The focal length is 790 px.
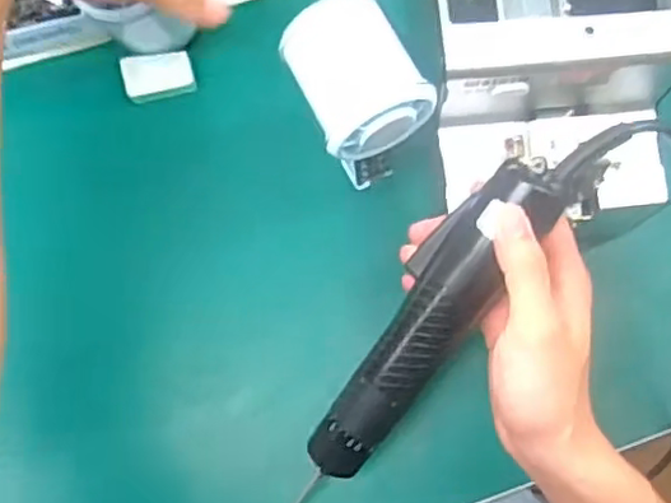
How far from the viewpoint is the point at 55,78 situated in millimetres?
535

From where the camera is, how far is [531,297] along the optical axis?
347mm

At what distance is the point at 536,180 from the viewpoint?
1.209 feet

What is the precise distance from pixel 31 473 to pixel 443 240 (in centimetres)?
33.1

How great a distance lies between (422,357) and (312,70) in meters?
0.15

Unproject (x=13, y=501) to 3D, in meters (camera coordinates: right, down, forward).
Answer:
(-0.205, 0.165, 0.537)

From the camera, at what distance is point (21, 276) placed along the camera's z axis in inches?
21.65

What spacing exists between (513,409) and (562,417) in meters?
0.02

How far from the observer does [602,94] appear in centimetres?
42.9

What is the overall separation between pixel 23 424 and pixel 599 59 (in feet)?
1.40

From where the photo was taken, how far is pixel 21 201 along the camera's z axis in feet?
1.79

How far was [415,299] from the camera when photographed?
0.40 meters

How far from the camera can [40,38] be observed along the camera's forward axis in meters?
0.51

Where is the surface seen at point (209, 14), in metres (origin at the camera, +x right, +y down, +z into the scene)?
(-0.064, -0.128, 0.469)

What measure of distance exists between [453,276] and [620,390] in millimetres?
189

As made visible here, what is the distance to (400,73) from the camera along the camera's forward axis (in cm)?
38.4

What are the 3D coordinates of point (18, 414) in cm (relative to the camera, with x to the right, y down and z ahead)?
(-20.3, 11.1, 55.0)
